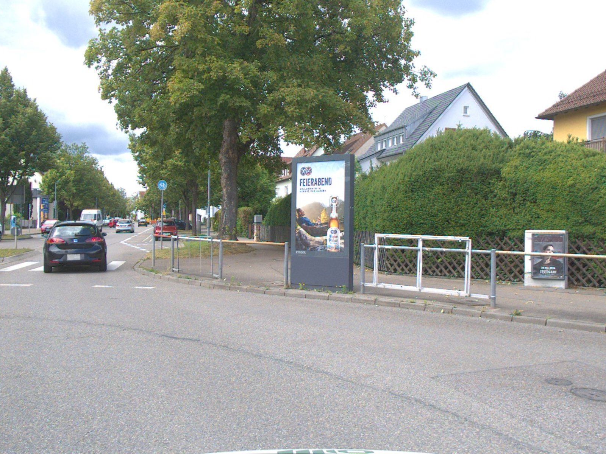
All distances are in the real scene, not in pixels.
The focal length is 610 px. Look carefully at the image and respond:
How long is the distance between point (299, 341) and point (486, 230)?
287 inches

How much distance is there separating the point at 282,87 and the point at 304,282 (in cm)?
922

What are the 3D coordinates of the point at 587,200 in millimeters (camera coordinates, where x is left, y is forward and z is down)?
(-5692, 12339, -502)

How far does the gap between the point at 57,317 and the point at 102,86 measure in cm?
1505

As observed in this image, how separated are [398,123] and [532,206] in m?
43.7

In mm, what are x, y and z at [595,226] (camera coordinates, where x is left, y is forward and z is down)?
(-5899, 12400, -6)

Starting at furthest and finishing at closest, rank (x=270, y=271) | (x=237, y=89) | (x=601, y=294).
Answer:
(x=237, y=89) > (x=270, y=271) > (x=601, y=294)

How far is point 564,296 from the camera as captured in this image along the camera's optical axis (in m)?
11.0

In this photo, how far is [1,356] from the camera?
703 centimetres

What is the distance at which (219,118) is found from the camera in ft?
68.6

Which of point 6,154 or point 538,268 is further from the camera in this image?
point 6,154

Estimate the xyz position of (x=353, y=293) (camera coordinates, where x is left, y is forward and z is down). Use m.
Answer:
(-0.95, 11.59, 1.20)

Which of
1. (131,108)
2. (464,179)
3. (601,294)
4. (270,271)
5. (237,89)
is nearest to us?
(601,294)

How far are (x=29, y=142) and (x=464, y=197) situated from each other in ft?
141

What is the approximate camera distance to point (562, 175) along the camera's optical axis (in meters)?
12.6

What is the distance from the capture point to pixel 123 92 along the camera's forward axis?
2641 cm

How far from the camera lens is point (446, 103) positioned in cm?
5061

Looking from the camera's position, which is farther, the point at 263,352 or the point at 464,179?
the point at 464,179

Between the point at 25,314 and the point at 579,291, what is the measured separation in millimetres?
10016

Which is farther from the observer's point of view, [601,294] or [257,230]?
[257,230]

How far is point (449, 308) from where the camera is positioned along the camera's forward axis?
10067mm

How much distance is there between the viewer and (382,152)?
181 feet

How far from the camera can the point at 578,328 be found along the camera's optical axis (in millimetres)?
8489
